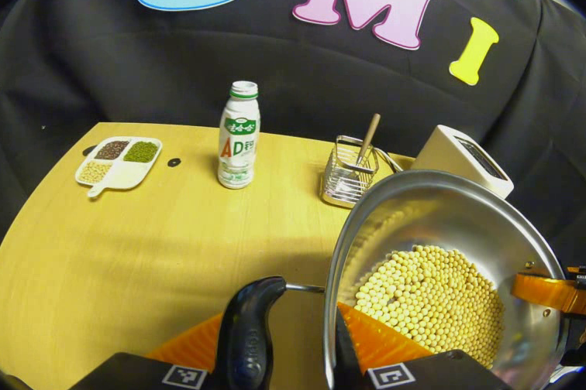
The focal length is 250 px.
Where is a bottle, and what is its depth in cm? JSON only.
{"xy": [239, 135], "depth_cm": 35.8}
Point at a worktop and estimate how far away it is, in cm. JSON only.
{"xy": [118, 271], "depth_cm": 27.1}
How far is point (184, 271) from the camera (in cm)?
30.3
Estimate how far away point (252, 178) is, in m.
0.450
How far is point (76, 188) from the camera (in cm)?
34.8
